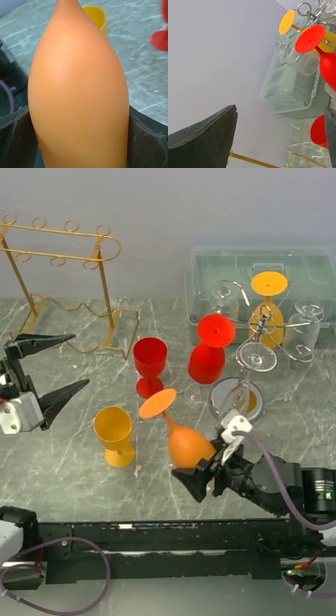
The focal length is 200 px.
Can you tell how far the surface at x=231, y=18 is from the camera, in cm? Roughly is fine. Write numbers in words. eighty-four centimetres
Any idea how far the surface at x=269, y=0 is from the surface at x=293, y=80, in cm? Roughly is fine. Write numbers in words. forty-nine centimetres
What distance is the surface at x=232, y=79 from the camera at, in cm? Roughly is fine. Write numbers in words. seventy-nine centimetres
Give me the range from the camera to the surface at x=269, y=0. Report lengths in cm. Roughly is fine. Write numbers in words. ninety-five centimetres
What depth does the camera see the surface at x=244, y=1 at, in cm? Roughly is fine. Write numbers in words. eighty-eight centimetres
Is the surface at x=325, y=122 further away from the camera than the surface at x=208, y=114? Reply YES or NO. NO
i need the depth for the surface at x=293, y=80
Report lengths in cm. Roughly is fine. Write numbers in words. sixty-six centimetres
